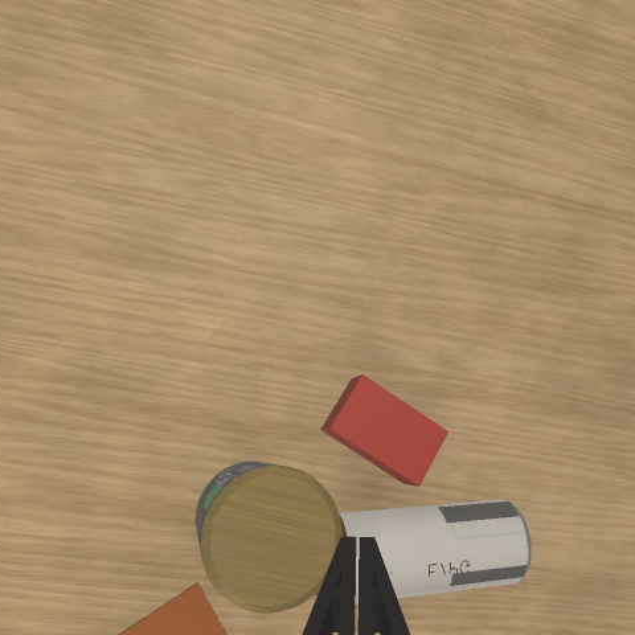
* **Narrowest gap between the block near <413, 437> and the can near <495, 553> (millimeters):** 13 millimetres
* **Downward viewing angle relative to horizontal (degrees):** 74 degrees
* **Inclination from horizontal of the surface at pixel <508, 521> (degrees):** 35 degrees
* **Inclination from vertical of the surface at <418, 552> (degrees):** 83 degrees
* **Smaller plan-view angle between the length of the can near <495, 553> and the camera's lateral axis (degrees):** 2 degrees
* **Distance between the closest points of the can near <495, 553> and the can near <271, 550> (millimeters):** 5 millimetres
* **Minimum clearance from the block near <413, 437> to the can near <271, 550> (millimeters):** 37 millimetres
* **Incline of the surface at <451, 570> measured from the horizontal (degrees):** 22 degrees
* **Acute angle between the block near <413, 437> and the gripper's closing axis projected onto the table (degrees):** 31 degrees
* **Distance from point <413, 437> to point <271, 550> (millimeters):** 148 millimetres
